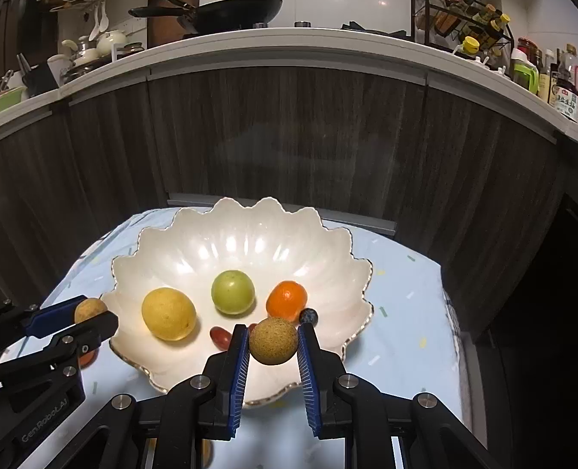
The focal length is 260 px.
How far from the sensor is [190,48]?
0.404m

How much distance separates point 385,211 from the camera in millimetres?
554

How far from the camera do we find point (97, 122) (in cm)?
54.7

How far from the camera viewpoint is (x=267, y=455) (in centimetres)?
16.0

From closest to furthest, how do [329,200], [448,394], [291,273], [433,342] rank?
[448,394], [433,342], [291,273], [329,200]

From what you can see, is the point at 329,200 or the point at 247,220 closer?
the point at 247,220

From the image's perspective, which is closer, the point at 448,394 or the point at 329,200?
the point at 448,394

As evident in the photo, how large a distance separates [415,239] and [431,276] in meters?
0.265

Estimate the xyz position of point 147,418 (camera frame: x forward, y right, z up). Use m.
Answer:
(0.053, -0.040, -0.052)

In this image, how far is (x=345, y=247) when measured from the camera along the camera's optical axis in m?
0.304

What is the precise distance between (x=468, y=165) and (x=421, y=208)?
14.7cm

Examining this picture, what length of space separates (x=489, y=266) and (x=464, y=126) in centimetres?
37.3

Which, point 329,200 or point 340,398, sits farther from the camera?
point 329,200

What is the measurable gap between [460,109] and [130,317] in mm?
616

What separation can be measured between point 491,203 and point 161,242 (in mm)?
649

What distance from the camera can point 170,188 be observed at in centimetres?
63.7

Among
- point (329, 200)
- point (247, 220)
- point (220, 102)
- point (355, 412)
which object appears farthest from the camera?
point (329, 200)

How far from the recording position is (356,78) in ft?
1.355

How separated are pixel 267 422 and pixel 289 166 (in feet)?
1.550

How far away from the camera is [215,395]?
6.5 cm

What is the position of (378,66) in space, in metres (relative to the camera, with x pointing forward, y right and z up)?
(0.389, 0.166, 0.308)

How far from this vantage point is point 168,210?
47.1 centimetres

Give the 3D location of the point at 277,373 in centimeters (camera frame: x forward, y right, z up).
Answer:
(21.6, -1.0, -12.6)
